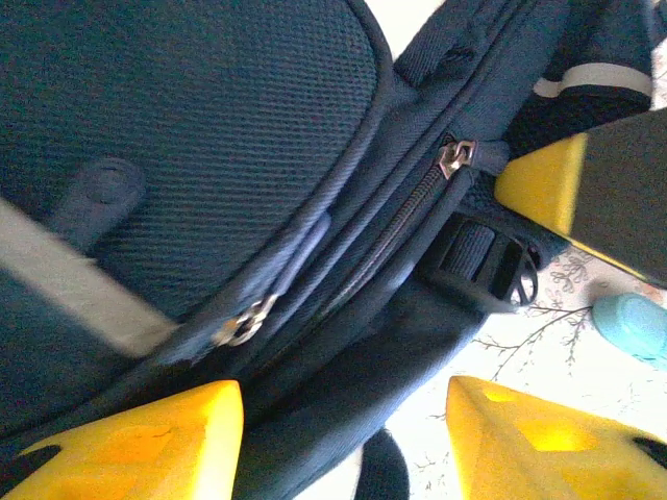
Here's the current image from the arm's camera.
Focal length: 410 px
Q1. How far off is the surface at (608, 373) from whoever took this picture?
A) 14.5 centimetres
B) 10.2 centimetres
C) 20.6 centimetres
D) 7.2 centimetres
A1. C)

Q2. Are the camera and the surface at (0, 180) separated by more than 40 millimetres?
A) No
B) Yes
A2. B)

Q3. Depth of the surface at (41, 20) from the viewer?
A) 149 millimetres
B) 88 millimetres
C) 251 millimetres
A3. B)

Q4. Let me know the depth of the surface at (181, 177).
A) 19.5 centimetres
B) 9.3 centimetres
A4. B)

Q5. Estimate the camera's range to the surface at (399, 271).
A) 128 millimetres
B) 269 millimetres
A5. A)

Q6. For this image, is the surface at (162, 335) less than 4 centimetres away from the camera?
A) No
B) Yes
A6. A)

